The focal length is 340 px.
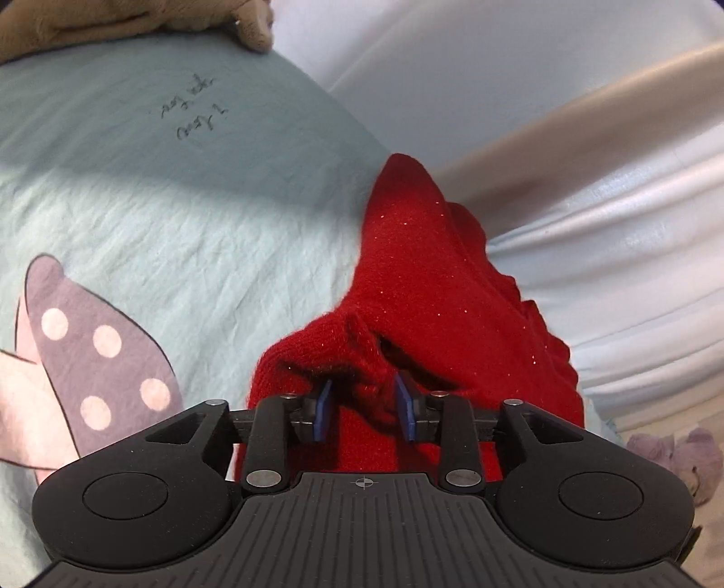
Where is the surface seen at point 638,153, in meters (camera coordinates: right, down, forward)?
(0.365, -0.197, 0.311)

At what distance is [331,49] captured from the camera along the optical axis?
1.104 ft

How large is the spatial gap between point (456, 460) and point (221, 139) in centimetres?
25.6

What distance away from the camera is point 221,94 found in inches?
9.29

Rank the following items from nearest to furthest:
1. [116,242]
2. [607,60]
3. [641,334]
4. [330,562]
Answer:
[330,562] < [116,242] < [607,60] < [641,334]

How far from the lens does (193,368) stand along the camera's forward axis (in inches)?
6.09

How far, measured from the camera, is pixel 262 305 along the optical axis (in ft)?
0.653

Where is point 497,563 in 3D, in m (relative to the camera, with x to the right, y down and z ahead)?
(0.020, 0.041, 0.038)

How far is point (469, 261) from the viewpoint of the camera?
332 millimetres

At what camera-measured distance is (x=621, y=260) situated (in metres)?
0.444

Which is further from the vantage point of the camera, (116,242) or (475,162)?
(475,162)

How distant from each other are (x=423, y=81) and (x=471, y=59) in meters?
0.065

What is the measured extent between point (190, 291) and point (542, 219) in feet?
1.543

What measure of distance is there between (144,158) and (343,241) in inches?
6.53

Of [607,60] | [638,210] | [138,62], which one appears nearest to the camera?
[138,62]

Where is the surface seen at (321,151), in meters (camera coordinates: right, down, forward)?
(-0.041, -0.141, 0.297)

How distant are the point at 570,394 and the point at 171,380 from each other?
0.479 meters

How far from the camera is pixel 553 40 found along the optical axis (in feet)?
0.813

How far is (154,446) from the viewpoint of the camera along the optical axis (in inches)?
2.50

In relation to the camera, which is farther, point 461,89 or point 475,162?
point 475,162

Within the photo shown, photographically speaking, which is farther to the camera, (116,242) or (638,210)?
(638,210)

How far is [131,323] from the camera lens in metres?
0.139

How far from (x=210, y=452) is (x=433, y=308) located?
20.0 centimetres
